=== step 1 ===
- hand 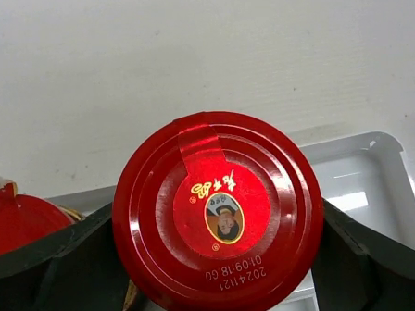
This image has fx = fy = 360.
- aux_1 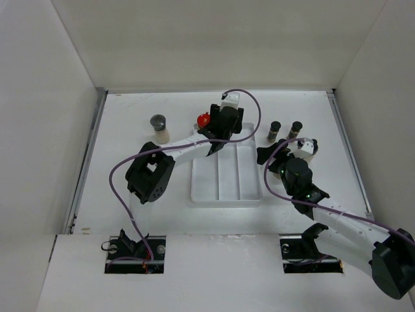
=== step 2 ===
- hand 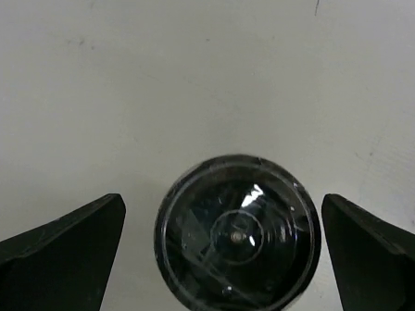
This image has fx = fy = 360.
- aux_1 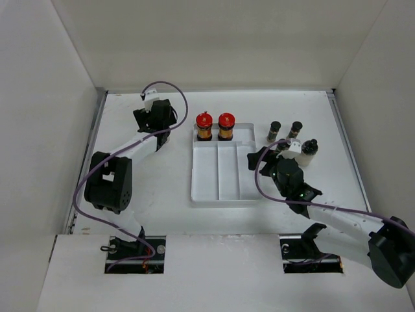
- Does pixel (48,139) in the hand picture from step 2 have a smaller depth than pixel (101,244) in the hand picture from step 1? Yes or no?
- no
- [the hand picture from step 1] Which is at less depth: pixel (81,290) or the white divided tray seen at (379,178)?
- pixel (81,290)
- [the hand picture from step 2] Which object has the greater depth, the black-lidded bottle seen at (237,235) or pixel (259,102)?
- pixel (259,102)
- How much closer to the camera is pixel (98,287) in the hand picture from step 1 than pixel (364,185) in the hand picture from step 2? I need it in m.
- 0.158 m
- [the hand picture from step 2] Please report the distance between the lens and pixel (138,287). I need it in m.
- 0.255 m
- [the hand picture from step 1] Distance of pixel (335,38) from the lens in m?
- 0.312 m
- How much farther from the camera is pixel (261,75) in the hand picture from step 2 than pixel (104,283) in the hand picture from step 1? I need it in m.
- 0.180 m
